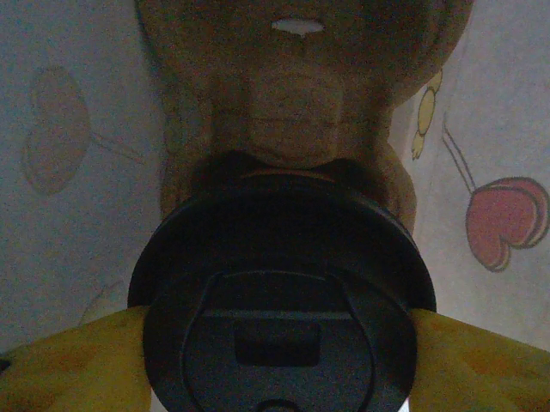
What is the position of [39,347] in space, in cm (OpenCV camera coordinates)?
(-4.9, 2.9, 6.8)

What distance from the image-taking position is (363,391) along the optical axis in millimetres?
79

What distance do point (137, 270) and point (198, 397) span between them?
3.5 cm

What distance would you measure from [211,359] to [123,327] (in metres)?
0.022

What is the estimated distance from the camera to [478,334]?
0.237 ft

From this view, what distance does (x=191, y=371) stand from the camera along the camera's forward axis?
0.077 meters

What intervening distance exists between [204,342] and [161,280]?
1.9 cm

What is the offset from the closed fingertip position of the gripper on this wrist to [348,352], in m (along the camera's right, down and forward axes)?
(0.015, -0.001, -0.018)

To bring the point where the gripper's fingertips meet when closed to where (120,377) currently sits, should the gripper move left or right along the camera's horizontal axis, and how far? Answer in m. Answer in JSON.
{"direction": "left", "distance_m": 0.029}

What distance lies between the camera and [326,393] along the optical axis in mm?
80

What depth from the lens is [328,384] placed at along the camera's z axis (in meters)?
0.079

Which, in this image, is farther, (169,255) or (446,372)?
(169,255)

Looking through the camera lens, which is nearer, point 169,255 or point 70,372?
point 70,372

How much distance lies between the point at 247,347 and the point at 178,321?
0.055 feet

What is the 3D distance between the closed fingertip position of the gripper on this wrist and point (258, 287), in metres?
0.029

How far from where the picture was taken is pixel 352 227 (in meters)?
0.081

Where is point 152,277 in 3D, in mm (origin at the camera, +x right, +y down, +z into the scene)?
(-32, 19, 88)

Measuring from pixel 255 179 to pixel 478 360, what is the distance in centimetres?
6.0

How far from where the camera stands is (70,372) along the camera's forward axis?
0.061m

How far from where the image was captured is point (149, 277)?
8.8 cm

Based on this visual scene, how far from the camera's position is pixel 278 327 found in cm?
7.5

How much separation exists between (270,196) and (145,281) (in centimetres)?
4.1

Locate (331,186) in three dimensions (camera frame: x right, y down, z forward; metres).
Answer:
(0.014, -0.005, 0.081)
